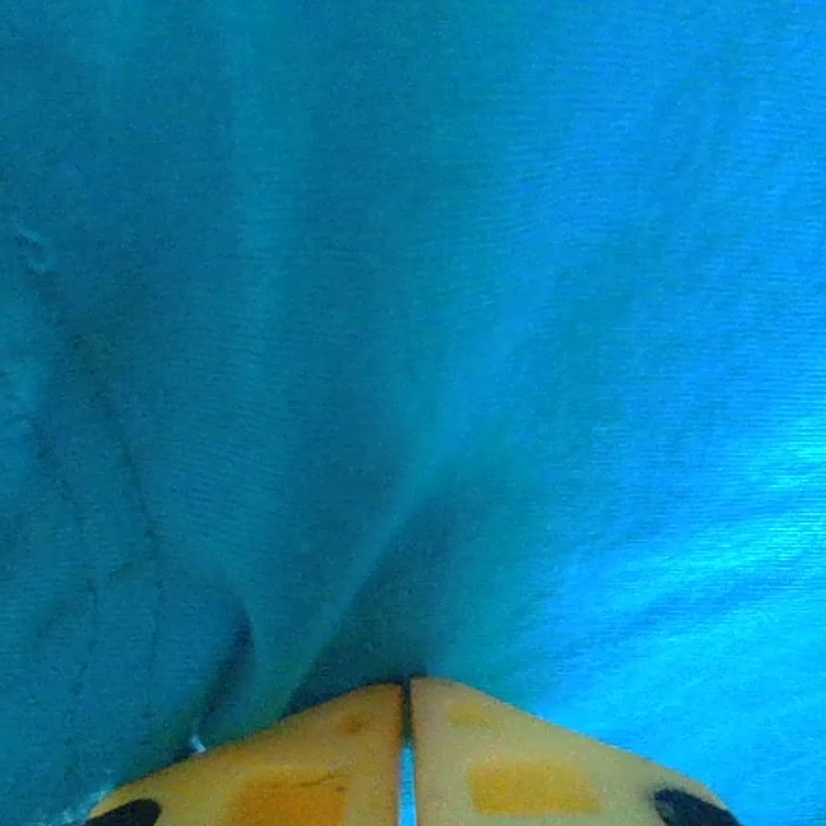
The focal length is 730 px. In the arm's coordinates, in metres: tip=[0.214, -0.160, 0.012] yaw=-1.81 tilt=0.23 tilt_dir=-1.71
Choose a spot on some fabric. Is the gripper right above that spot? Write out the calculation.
Fabric: at (263, 356)
Spot straight below the gripper: (404, 711)
Error right in the image ≈ -0.014 m
Error up in the image ≈ 0.049 m
Image right, in the arm's axes = (cos(yaw), sin(yaw)) = (cos(-1.81), sin(-1.81)) = (-0.237, -0.972)
Image up, in the arm's axes = (-sin(yaw), cos(yaw)) = (0.972, -0.237)
Move = error right × image right + error up × image up = -0.014 × (-0.237, -0.972) + 0.049 × (0.972, -0.237) = (0.051, 0.002) m
Target = tip + move = (0.214, -0.160) + (0.051, 0.002) = (0.265, -0.158) m
Distance to move = √(0.051² + 0.002²) = 0.051 m
Lined up (within 0.02 m)? 0.051 ≥ 0.02, so no
